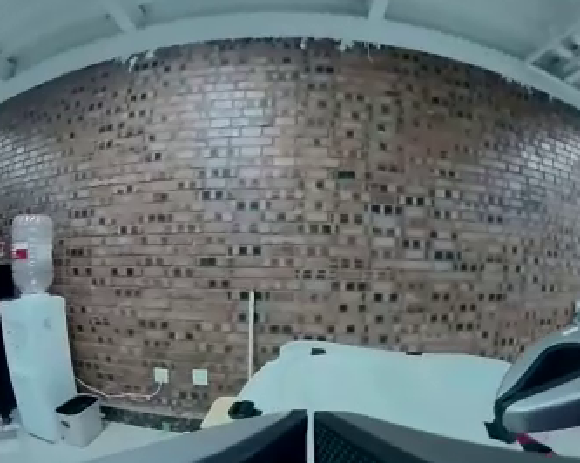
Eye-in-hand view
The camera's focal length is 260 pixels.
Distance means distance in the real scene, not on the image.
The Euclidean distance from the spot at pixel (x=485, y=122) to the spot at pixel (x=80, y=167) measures eight feet.
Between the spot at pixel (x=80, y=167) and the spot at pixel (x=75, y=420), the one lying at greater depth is the spot at pixel (x=80, y=167).
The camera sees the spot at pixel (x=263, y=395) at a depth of one foot.
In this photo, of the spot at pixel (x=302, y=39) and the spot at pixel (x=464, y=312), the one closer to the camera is the spot at pixel (x=464, y=312).
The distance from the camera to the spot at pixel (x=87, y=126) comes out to five feet.
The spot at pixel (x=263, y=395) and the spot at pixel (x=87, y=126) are six feet apart.
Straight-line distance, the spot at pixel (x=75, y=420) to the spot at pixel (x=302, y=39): eight feet.
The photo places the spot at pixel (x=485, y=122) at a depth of five feet.
